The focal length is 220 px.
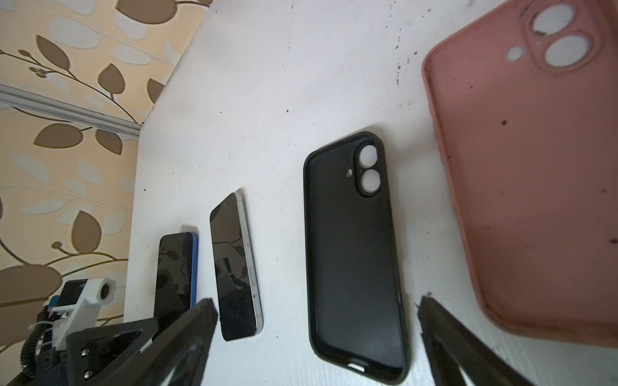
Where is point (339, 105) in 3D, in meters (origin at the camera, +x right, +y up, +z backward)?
(0.020, 0.067, -0.189)

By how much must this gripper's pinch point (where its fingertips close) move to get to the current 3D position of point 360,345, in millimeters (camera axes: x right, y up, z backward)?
(30, -49, -52)

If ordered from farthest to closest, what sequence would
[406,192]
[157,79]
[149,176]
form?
[157,79]
[149,176]
[406,192]

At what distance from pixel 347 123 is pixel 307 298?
0.137 metres

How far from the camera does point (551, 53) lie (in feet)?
0.344

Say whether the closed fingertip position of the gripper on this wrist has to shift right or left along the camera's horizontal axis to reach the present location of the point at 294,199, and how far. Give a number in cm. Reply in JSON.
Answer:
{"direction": "left", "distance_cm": 2.1}

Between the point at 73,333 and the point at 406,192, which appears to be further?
the point at 73,333

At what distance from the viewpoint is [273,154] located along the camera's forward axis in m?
0.240

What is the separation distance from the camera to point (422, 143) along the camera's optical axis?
0.140 meters

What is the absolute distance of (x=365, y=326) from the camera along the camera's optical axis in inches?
5.74

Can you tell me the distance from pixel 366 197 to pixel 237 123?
22.4cm

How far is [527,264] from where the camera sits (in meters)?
0.100

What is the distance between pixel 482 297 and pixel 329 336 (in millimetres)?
106

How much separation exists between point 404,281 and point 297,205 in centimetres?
10.8

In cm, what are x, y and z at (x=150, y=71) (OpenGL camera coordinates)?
(-44.7, 29.2, -57.9)

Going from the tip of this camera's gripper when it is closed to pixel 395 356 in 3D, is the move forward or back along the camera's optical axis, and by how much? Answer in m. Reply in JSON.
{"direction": "forward", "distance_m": 0.038}

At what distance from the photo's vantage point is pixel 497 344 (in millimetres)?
106

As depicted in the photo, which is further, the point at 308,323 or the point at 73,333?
the point at 73,333

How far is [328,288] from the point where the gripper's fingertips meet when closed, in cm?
7.8

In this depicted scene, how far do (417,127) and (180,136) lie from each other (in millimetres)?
469

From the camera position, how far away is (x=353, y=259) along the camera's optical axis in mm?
158

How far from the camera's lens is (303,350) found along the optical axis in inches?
7.06

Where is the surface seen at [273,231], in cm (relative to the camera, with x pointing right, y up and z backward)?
(-4.5, -4.2, -22.3)

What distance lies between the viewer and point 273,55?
266 millimetres

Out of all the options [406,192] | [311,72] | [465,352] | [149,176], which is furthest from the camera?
[149,176]

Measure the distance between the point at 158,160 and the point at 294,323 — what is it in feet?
1.745
